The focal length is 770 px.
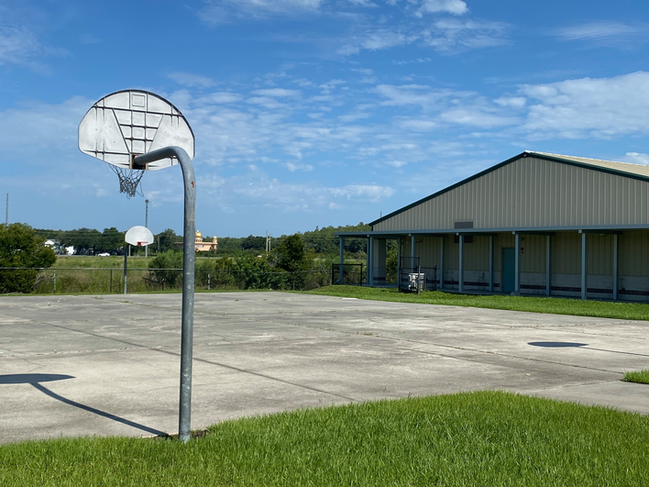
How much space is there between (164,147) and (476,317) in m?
15.9

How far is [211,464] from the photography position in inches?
225

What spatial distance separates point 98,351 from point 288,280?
29.2 metres

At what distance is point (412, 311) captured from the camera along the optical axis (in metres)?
24.3

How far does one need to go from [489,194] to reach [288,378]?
26.4 metres

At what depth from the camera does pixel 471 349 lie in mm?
13850

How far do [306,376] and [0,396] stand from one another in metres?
3.82

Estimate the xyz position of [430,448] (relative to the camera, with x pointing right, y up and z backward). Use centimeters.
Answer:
(87, -168, -625)

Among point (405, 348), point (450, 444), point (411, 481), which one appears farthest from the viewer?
point (405, 348)

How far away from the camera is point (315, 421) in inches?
288

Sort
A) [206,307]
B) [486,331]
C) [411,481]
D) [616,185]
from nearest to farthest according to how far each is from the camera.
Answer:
[411,481]
[486,331]
[206,307]
[616,185]

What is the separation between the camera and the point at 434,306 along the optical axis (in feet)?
87.7

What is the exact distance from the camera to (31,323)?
18.7 m

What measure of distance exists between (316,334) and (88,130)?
10027 mm

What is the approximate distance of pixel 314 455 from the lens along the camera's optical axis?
6.02 m

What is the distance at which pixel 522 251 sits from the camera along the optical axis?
34.5 meters

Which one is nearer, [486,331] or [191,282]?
[191,282]

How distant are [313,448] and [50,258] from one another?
37488 mm

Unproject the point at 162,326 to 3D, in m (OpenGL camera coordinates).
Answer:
(-3.78, -1.96, -18.10)

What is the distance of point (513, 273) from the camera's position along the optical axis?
35.1 m

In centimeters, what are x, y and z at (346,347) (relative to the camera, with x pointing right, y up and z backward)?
(40, -191, -1414)

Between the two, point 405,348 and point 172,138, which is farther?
point 405,348

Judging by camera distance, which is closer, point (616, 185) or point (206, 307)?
point (206, 307)
